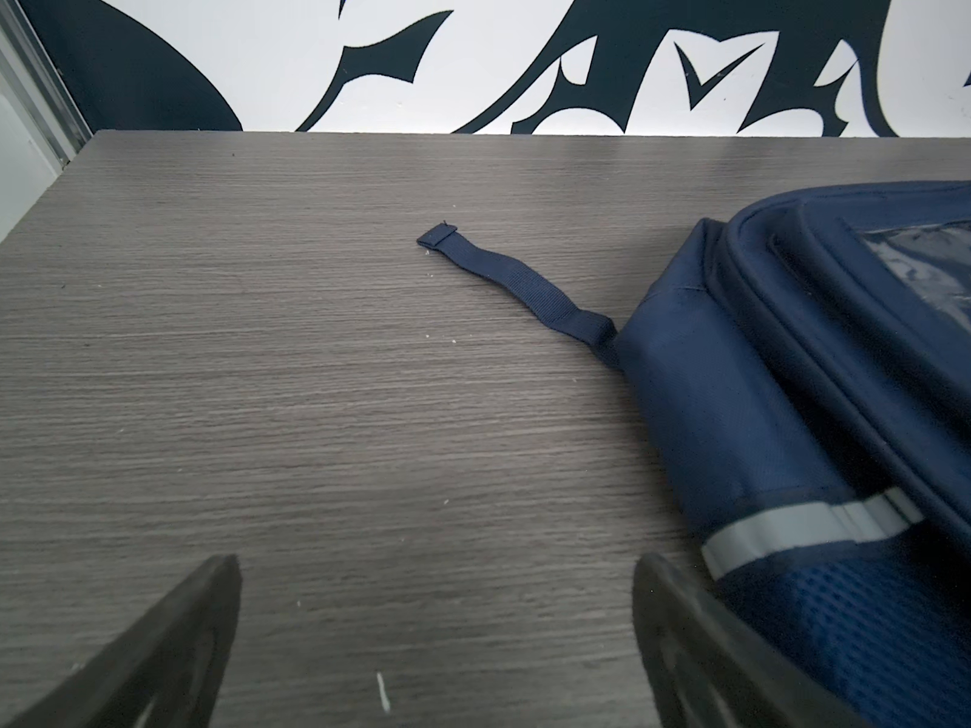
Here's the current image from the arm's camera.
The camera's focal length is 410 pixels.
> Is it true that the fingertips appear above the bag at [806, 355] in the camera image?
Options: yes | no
no
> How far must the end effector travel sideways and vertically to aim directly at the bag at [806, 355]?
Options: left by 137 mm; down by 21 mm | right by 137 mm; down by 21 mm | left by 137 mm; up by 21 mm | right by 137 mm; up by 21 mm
right by 137 mm; up by 21 mm
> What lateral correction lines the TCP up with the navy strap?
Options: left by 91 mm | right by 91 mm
right by 91 mm
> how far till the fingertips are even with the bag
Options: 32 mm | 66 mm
66 mm
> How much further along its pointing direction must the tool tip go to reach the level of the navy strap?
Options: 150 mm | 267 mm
150 mm
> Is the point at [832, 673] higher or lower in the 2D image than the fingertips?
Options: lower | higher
lower
